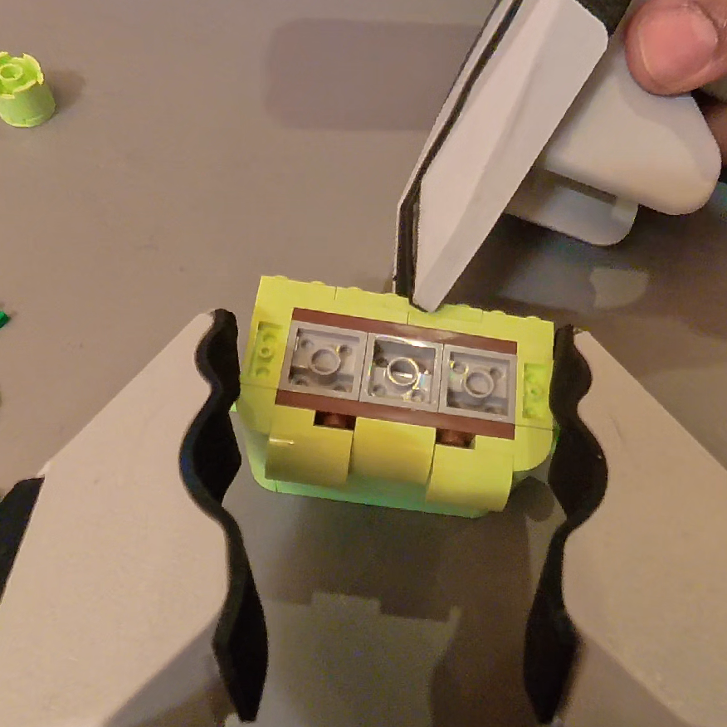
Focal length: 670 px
Query: nearer the camera? the spot at pixel (639, 520) or the lime-green lego pot seen at (389, 449)
Answer in JSON.
Result: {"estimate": "spot at pixel (639, 520)"}
Query: The spot at pixel (200, 289) and the spot at pixel (92, 72): which of them is farther from the lens? Answer in JSON.
Result: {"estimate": "spot at pixel (92, 72)"}
Query: Depth-wise, which is further back, the spot at pixel (699, 630) or the spot at pixel (555, 75)? Answer in JSON.
Result: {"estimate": "spot at pixel (555, 75)"}
Query: What's the spatial distance between the lime-green lego pot seen at (389, 449) and the spot at pixel (699, 630) in inches? Answer in JSON.
Result: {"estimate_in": 2.8}
Query: Quick sanity check: the spot at pixel (246, 483) more than 11 inches out from the camera? Answer in JSON.
Result: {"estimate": false}
Query: The spot at pixel (445, 662) — depth in inches? Answer in JSON.
Result: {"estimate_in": 5.9}
